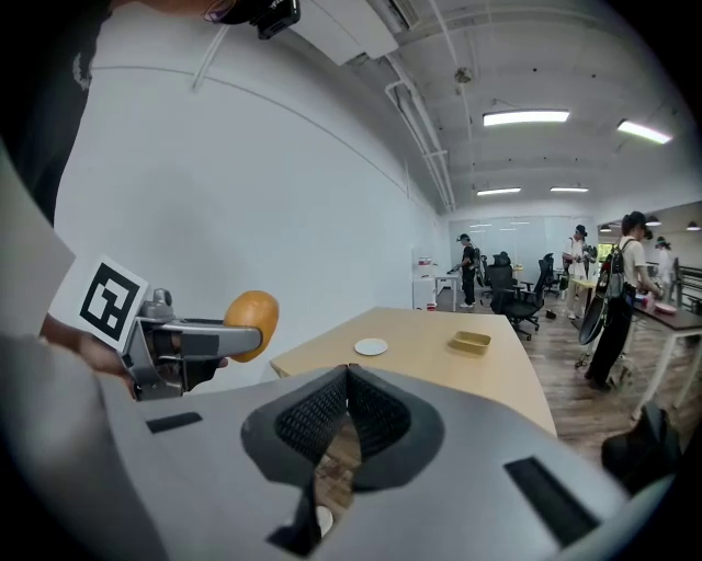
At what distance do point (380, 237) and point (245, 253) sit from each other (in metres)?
1.184

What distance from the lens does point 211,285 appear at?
1.600 feet

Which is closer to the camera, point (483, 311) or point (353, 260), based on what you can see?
point (353, 260)

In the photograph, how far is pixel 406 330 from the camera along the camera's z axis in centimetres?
87.5

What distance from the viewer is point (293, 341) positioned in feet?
2.531

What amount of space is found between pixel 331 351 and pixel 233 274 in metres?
0.532

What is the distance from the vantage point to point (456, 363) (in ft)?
1.709

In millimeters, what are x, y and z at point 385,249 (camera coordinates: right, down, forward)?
(335, -318, 1597)

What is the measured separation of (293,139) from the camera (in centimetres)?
72.5

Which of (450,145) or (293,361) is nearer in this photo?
(293,361)

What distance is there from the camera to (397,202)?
6.207 feet

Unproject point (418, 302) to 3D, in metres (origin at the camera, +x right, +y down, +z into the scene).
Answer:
(0.957, 0.308, 2.267)

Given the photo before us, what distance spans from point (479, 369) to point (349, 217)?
3.694 ft

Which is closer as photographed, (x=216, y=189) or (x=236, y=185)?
(x=216, y=189)

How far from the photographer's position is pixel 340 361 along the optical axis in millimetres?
643

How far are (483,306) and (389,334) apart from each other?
351.0 centimetres

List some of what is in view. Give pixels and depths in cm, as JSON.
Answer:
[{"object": "held food", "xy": [250, 321], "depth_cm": 16.1}, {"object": "plate", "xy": [372, 347], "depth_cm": 71.9}]

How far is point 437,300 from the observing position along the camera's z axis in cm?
391.7
